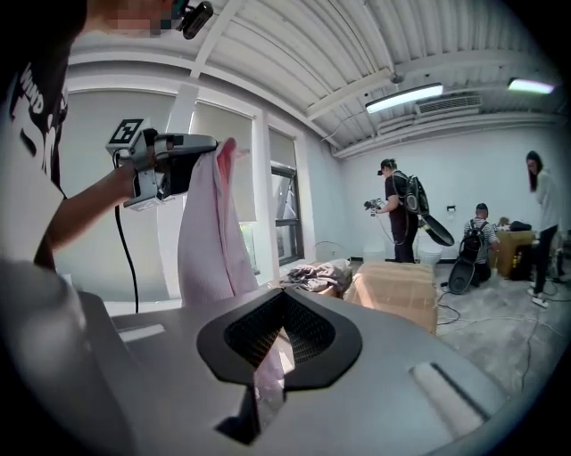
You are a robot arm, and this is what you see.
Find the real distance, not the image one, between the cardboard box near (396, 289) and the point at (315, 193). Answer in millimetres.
The distance is about 1771 mm.
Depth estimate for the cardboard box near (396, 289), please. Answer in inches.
Roughly 25.0 in.
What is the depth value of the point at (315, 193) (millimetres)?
Somewhere near 2144 mm.
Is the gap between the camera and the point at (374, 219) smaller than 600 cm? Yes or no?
Yes
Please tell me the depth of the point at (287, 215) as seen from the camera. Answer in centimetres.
About 222.9 cm from the camera.
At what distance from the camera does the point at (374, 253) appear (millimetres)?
It's roughly 2237 mm from the lens.
